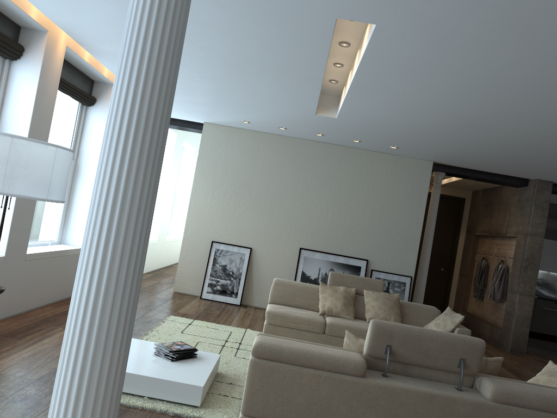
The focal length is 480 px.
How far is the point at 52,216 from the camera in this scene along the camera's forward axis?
636cm

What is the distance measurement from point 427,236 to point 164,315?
4.83 m

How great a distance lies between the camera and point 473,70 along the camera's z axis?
13.0 feet

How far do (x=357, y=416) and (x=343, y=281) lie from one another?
3.71 meters

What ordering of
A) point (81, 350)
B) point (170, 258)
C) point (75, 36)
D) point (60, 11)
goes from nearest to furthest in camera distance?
point (81, 350) < point (60, 11) < point (75, 36) < point (170, 258)

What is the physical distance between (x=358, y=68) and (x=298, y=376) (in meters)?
2.76

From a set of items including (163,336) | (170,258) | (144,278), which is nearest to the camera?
(163,336)

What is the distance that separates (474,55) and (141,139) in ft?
10.5

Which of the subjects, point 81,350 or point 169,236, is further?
point 169,236

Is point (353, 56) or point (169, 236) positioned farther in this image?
point (169, 236)

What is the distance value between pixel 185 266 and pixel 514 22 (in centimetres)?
649

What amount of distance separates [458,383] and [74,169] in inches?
221

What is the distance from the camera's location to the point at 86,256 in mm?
1250

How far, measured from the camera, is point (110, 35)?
4.71 meters

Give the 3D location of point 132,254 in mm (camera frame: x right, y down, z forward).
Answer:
(-384, 121, 1274)

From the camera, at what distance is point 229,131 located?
8388mm

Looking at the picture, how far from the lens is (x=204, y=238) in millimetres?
8341

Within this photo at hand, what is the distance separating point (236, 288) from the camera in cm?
816

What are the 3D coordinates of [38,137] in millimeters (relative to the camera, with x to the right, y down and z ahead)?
(-2528, -753, 5079)

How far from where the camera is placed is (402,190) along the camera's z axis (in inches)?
326

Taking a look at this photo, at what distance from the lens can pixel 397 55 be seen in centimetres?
393

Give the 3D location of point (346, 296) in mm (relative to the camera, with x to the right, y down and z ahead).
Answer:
(917, 1189, 6529)

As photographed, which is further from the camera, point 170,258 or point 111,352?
point 170,258
